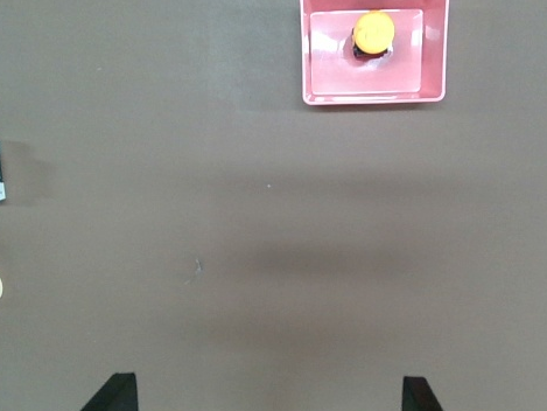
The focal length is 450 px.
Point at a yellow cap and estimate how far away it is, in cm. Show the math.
Pixel: (374, 26)
Endpoints: (373, 11), (373, 54)
Size in pixels = 54 - 11 = 43 px
Real size ≈ 4.0 cm
Distance = focal length · real size / size in pixels = 450 · 4.0 / 43 = 41.9 cm
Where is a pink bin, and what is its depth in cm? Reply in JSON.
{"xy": [411, 72], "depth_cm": 51.6}
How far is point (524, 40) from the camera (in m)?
0.507
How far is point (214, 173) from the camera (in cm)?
55.1
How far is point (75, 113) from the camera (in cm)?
53.4
